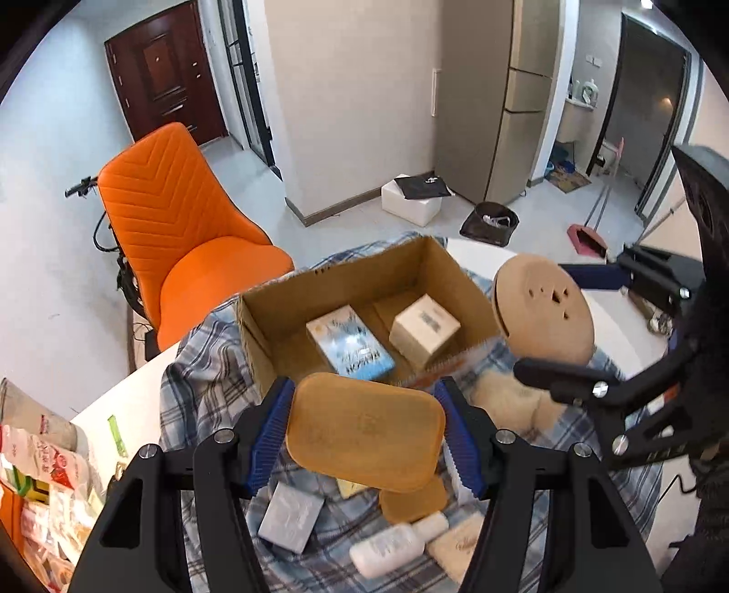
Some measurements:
The grey box @ <292, 518> and the orange chair @ <182, 237>: which of them is farther from the lens? The orange chair.
How far do you reckon the grey box @ <292, 518> is from the spot at pixel <380, 205>, in mm? 1683 millimeters.
The orange rounded rectangular lid @ <365, 429> vs the small orange lid @ <413, 500>: is the first one nearer the camera? Yes.
How far off is the cream carton @ <424, 329> from the white bottle @ <392, 545>, in mm? 204 millimeters.
Need depth of the blue-white carton @ <349, 345> from the camera. (in mm) 282 millimeters.
Give the depth of the open cardboard box @ <292, 315> relative to the camera. (in mm) 289 millimeters.
I want the one farther from the camera, the spot at pixel <578, 229> or the white bottle @ <392, 545>. The spot at pixel <578, 229>.
distance from camera to the spot at pixel <191, 511>, in mm? 188 millimeters.
